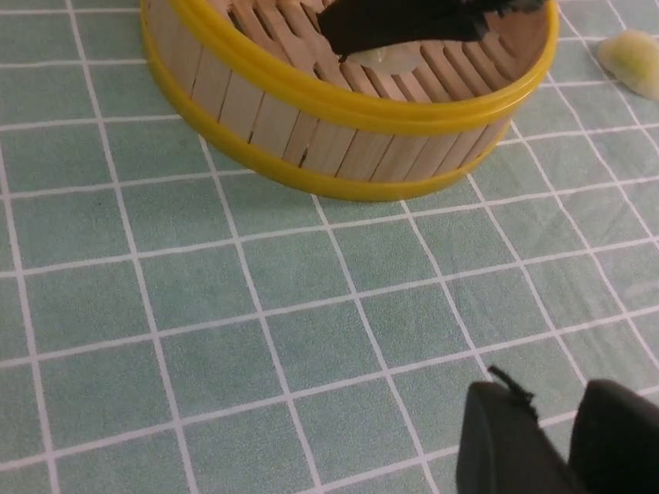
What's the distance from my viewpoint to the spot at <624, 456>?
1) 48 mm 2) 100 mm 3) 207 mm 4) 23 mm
2
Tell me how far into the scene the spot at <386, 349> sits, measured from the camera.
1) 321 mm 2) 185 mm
1
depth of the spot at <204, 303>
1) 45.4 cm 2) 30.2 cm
2
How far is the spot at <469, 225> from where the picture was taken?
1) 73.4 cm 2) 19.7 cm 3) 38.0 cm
3
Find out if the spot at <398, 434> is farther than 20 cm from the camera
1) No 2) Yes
2
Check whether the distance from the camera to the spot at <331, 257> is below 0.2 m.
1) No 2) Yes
1
